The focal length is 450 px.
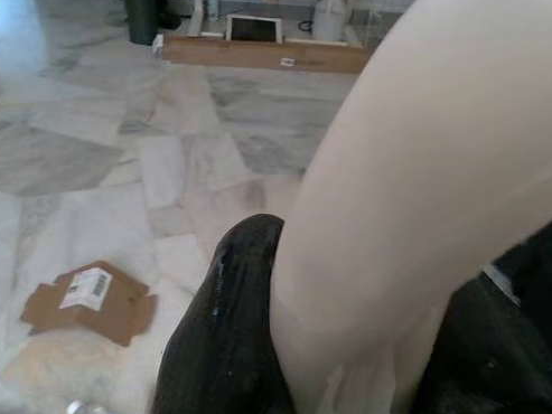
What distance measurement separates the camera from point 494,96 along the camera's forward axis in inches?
2.61

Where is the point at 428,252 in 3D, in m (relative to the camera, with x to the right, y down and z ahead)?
(0.028, 0.008, 0.081)

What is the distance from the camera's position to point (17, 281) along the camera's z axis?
0.941 m

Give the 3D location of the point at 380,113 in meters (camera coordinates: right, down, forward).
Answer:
(0.018, -0.016, 0.078)

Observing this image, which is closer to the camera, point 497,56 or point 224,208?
point 497,56

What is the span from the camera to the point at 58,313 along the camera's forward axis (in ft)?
2.794

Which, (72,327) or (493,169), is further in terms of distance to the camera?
(72,327)

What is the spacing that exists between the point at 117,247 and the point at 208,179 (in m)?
0.335

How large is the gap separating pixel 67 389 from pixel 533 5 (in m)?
0.893

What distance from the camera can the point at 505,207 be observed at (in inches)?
2.91

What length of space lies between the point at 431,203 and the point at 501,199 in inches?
0.42

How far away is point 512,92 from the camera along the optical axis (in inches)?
2.56

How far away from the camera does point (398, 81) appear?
7.5 cm

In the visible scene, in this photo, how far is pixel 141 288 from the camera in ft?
3.110

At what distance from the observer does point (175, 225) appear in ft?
3.648

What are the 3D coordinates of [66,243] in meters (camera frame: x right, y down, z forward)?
(-0.485, 0.084, 1.033)

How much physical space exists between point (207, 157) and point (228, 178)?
0.120 m

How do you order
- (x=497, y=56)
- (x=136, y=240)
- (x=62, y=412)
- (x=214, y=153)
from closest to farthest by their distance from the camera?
1. (x=497, y=56)
2. (x=62, y=412)
3. (x=136, y=240)
4. (x=214, y=153)

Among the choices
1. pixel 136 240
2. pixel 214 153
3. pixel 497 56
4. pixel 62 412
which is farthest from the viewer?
pixel 214 153

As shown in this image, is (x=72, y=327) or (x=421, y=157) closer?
(x=421, y=157)

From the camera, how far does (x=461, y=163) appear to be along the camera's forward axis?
71 millimetres

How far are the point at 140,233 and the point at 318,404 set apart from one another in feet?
3.494
